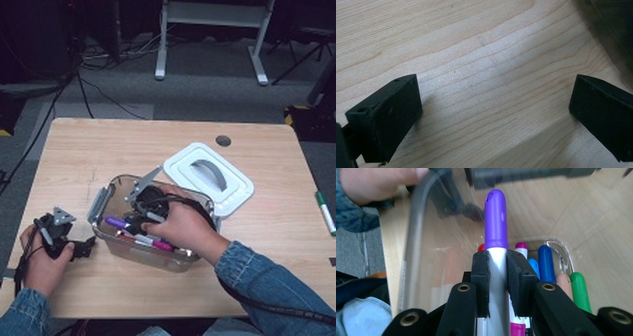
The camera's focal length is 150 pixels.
Looking through the camera, the marker at [496, 220] is about 0.113 metres away.
The depth at point [397, 257] is 0.229 metres.
Looking through the camera, point [573, 287] is about 0.171 metres away.
The distance from the camera to point [410, 292] comes out to 0.079 metres.
The distance from the marker at [496, 220] to point [495, 315] is 0.065 metres.
